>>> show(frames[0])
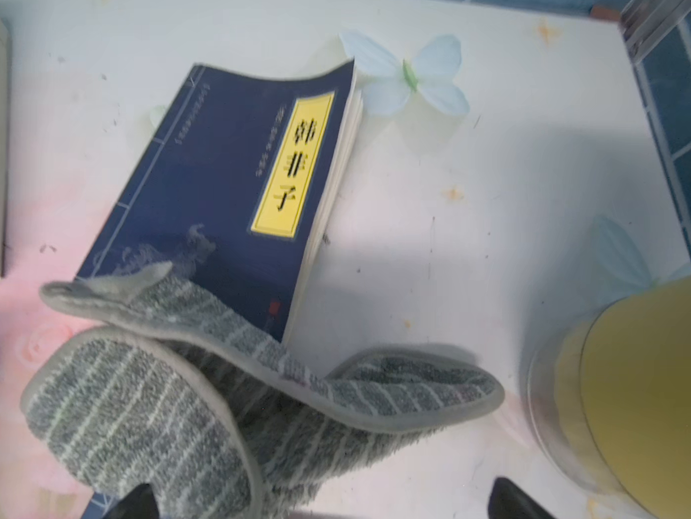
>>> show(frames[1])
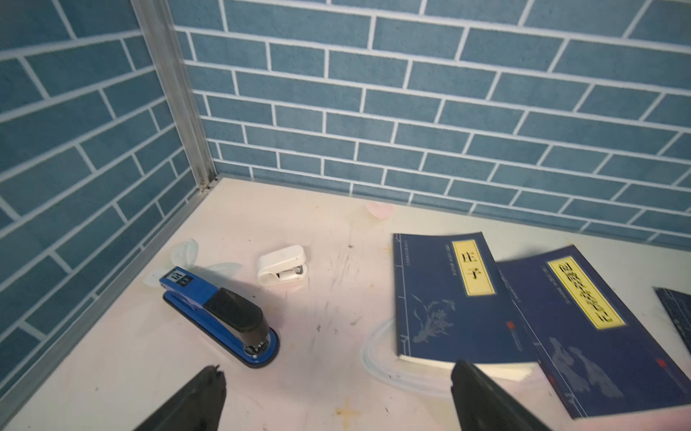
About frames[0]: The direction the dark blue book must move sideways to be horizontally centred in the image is right.
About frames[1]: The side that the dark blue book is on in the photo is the right.
